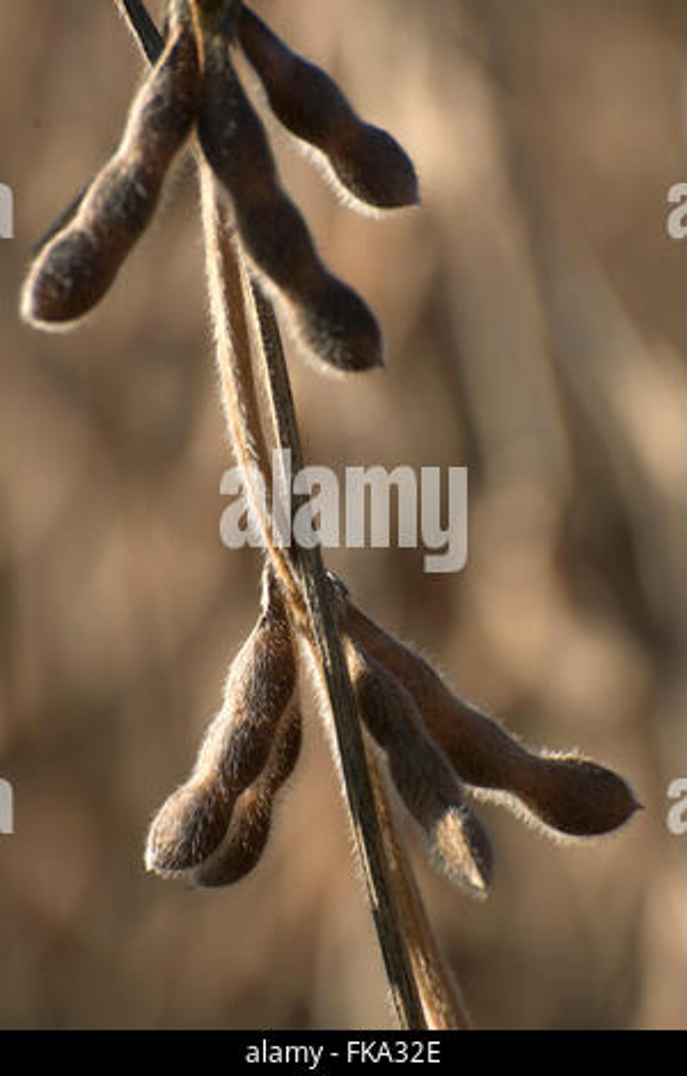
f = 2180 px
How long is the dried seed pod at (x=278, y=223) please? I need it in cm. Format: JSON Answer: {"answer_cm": 4.3}
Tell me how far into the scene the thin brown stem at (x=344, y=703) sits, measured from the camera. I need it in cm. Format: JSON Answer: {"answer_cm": 29.3}
